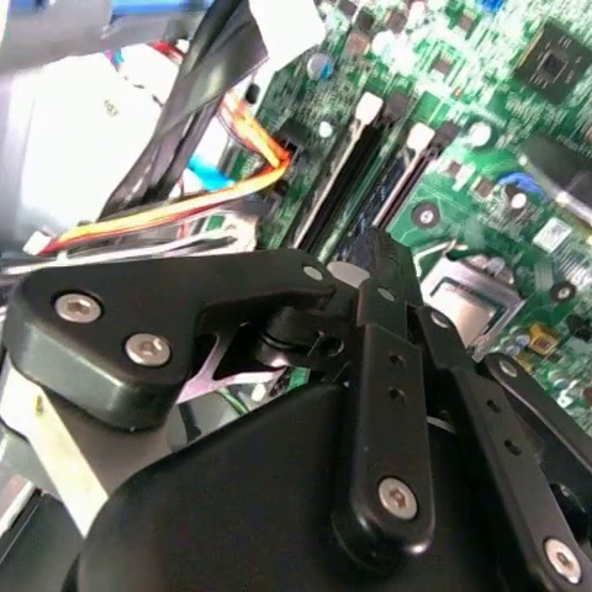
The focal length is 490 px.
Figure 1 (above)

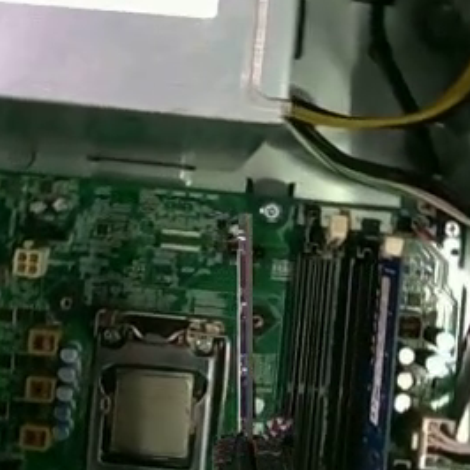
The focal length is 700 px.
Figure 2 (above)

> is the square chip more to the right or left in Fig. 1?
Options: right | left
right
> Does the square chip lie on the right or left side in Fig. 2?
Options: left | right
left
